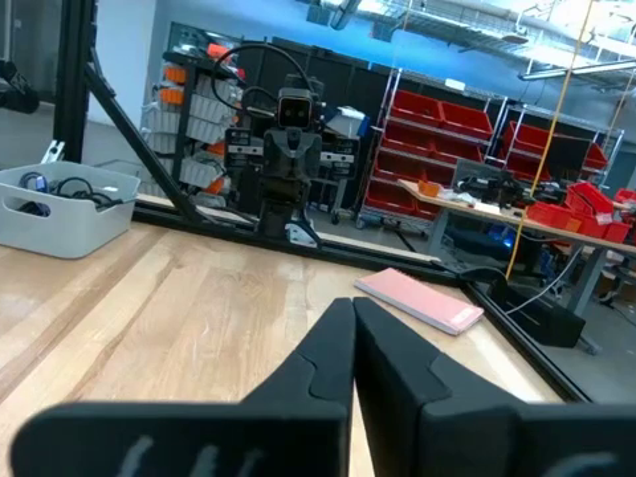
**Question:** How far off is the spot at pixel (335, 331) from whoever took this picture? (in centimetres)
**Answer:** 8.3 centimetres from the camera.

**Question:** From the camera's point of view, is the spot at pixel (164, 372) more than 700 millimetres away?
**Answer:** No

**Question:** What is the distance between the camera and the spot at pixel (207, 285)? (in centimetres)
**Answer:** 55.8 centimetres.

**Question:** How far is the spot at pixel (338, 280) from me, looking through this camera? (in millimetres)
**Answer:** Roughly 687 millimetres.

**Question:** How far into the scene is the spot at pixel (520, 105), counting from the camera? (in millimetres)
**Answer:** The camera is 4717 millimetres from the spot at pixel (520, 105).

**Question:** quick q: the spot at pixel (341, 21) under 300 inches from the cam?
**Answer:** Yes

